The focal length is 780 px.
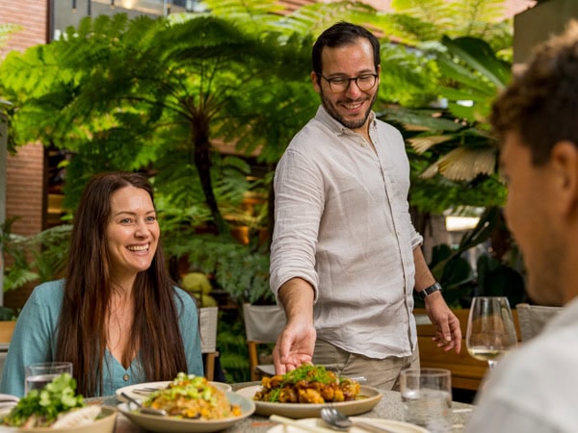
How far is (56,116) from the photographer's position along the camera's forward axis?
6.31 meters

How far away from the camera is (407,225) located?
8.11 feet

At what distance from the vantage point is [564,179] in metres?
0.66

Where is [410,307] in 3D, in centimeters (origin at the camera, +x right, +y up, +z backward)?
(38, -28, -243)

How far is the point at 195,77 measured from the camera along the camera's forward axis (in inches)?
248

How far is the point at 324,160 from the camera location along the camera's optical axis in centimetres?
232

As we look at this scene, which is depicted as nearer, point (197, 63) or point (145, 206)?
point (145, 206)

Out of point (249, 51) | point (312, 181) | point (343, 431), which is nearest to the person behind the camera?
point (343, 431)

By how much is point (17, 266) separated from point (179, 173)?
5.79 ft

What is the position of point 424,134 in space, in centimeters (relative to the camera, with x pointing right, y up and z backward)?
(111, 67, -636)

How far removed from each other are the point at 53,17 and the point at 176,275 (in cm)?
402

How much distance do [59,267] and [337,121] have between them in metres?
4.05

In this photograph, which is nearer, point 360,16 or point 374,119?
point 374,119

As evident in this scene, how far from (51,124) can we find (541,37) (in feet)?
13.8

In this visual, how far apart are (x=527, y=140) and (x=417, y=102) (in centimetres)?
758

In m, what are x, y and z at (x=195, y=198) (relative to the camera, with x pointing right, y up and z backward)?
(-0.78, 0.15, -6.43)

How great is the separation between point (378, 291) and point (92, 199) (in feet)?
3.09

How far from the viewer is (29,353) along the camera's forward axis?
7.11 ft

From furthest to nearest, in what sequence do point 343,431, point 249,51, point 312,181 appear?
point 249,51 > point 312,181 > point 343,431

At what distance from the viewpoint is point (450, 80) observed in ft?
28.6

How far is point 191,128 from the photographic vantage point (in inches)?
249

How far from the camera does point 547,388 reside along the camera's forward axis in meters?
0.55

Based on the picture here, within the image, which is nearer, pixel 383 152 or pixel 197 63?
pixel 383 152
